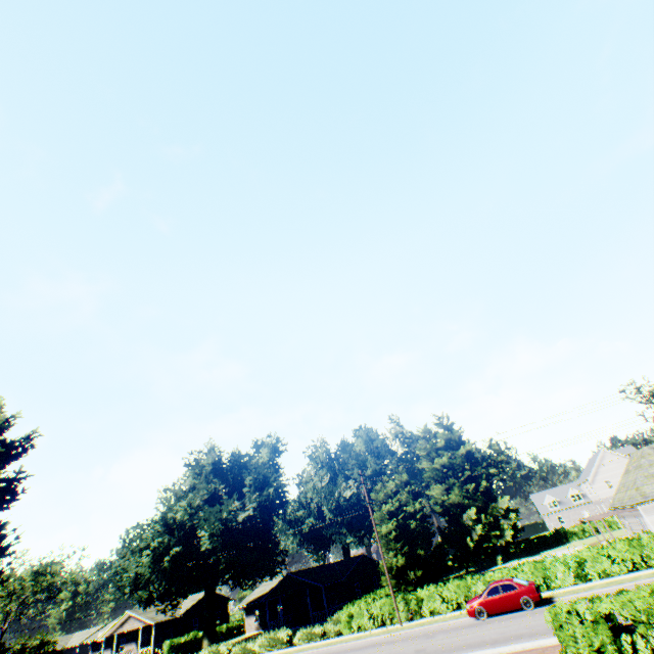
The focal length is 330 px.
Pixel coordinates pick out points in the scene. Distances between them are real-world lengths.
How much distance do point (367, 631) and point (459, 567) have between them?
42.1 meters

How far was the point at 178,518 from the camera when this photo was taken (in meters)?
40.8

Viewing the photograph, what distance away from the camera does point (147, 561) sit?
36.2m

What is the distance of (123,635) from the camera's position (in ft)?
172

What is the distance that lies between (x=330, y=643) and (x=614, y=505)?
110ft

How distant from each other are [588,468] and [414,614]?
211ft

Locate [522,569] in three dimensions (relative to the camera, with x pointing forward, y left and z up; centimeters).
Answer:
(2545, -1523, -1889)

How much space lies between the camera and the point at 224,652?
32.0 meters

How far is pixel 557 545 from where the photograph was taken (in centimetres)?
5428

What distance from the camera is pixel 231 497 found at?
43250mm

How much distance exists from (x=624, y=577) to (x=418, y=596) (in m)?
14.4

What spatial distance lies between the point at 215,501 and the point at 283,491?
9.60m

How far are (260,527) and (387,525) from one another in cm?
1564

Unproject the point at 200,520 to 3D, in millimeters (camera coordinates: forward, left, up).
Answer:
(37562, 14497, -22244)

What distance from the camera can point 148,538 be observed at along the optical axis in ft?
124

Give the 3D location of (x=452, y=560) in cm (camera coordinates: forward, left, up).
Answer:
(5238, -2005, -3740)

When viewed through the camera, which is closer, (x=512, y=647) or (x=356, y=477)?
(x=512, y=647)

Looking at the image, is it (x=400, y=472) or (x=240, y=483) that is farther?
(x=400, y=472)

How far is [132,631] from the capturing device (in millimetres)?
52125

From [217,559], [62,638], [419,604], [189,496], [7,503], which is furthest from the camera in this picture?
[62,638]

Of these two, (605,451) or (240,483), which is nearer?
(240,483)

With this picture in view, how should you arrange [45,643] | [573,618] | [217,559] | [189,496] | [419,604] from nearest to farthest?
1. [573,618]
2. [419,604]
3. [217,559]
4. [189,496]
5. [45,643]

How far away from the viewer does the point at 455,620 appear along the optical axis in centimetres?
2297
